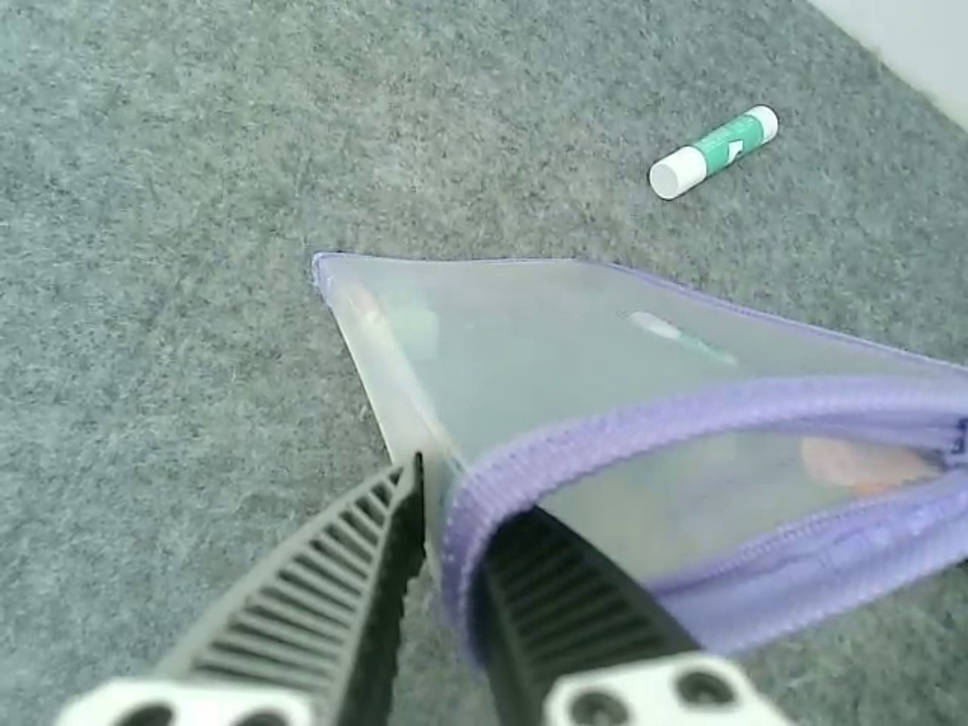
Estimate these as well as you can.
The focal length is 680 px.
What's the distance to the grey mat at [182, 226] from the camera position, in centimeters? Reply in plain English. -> From the viewpoint of this photo, the grey mat at [182, 226] is 27.9 cm away.
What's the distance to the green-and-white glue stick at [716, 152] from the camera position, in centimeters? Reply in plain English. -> From the viewpoint of this photo, the green-and-white glue stick at [716, 152] is 36.8 cm away.
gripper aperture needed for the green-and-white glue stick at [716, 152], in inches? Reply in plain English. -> To fit around the green-and-white glue stick at [716, 152], the fingers should spread 0.8 in.
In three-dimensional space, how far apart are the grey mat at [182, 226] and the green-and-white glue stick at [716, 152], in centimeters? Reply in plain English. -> The distance of the grey mat at [182, 226] from the green-and-white glue stick at [716, 152] is about 26.9 cm.
